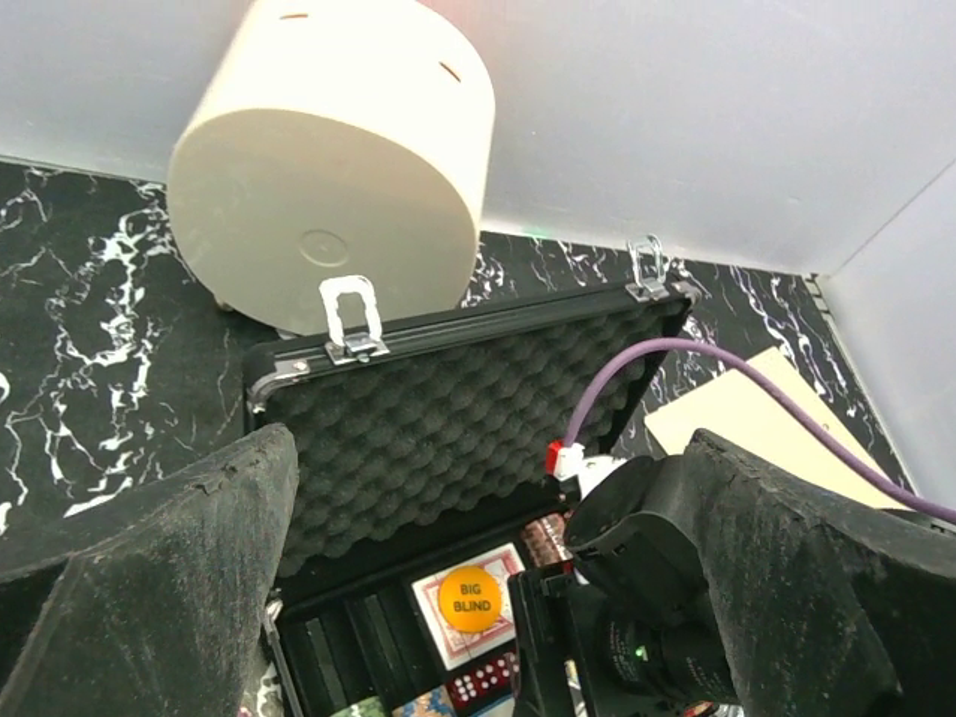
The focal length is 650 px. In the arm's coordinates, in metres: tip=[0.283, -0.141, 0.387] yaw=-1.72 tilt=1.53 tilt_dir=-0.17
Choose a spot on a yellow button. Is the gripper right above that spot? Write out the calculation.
Yellow button: at (469, 587)
Going straight down, the gripper lands at: (297, 711)
Offset right in the picture ≈ 0.107 m
Offset up in the picture ≈ 0.086 m
Picture right, in the arm's axes = (cos(yaw), sin(yaw)) = (cos(-1.72), sin(-1.72)) = (-0.149, -0.989)
Picture up, in the arm's axes = (-sin(yaw), cos(yaw)) = (0.989, -0.149)
Move = offset right × picture right + offset up × picture up = 0.107 × (-0.149, -0.989) + 0.086 × (0.989, -0.149) = (0.069, -0.119) m
Target = tip + move = (0.283, -0.141) + (0.069, -0.119) = (0.352, -0.260) m
Length of the move = √(0.069² + (-0.119)²) = 0.138 m
Lined up (within 0.02 m)? 0.138 ≥ 0.02, so no
